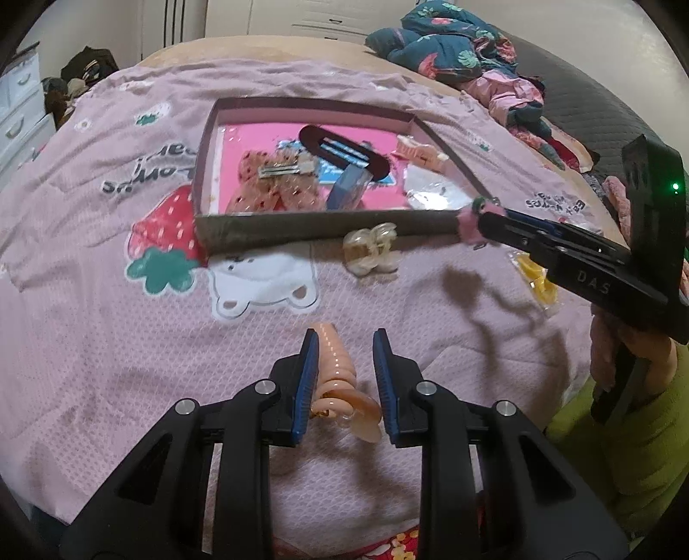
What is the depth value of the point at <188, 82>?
Its depth is about 35.0 cm.

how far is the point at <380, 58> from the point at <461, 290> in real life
roughly 140.2 cm

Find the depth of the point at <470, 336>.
Looks like 19.0 cm.

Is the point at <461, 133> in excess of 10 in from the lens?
Yes

